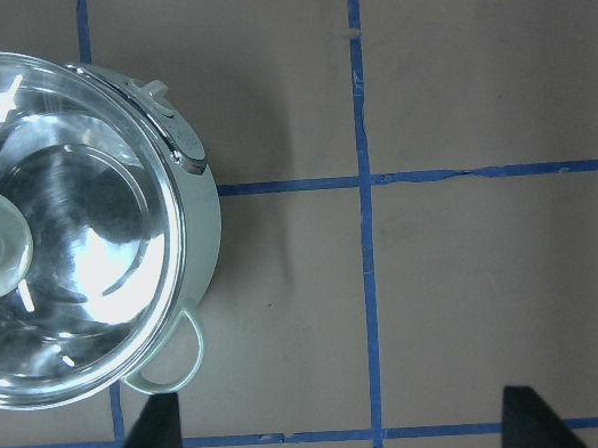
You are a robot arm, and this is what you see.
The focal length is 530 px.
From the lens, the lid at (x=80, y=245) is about 16.8 in away.
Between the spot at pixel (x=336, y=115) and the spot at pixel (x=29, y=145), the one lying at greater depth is the spot at pixel (x=336, y=115).
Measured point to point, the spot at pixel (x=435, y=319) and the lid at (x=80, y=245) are 12.4 in apart.
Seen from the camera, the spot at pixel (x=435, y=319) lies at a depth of 19.1 in.
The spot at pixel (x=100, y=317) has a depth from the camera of 16.1 in.
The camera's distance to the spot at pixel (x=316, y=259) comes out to 19.0 in.
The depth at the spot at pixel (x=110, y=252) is 16.8 in.
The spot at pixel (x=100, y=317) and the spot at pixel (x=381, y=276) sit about 9.4 in from each other.
